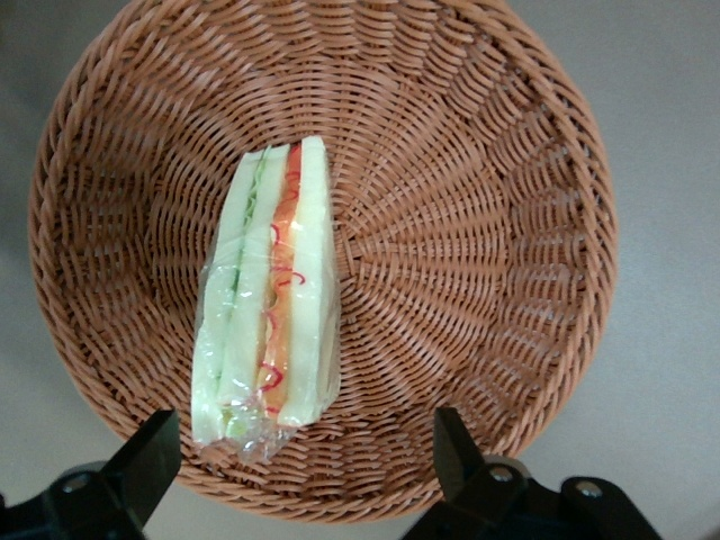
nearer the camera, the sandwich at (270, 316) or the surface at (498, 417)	The sandwich at (270, 316).
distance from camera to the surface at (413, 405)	276 mm.
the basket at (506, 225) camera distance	250 mm.
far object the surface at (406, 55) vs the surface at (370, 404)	The surface at (370, 404).
